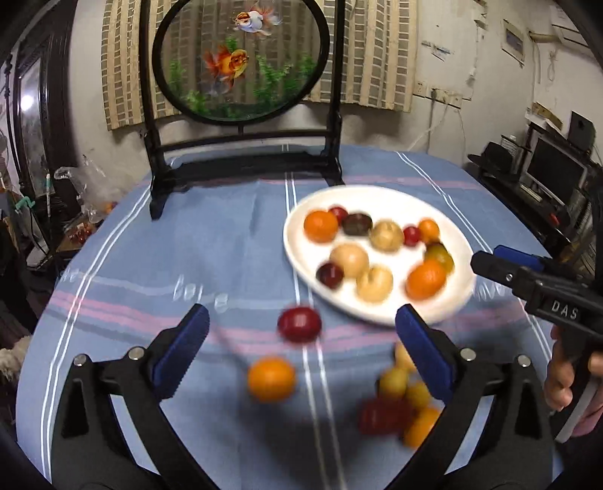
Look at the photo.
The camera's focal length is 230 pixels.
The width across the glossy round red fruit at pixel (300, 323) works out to 3.7 cm.
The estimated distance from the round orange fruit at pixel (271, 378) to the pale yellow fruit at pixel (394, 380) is 9.9 cm.
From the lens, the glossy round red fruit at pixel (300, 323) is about 18.5 cm away.
